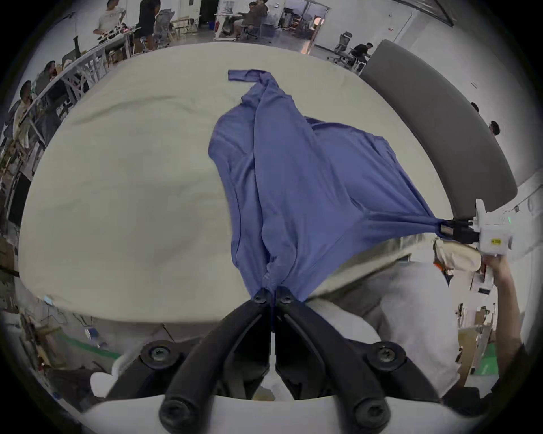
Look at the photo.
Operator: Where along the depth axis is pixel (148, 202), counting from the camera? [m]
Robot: 0.216
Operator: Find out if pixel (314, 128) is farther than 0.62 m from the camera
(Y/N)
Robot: N
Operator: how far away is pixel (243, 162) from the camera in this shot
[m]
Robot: 0.277
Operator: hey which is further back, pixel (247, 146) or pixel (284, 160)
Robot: pixel (247, 146)
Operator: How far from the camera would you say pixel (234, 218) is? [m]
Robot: 0.245
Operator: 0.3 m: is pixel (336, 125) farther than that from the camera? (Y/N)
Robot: Y
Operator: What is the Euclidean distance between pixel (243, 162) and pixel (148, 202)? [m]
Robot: 0.180
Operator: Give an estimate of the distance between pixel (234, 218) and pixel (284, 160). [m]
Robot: 0.119
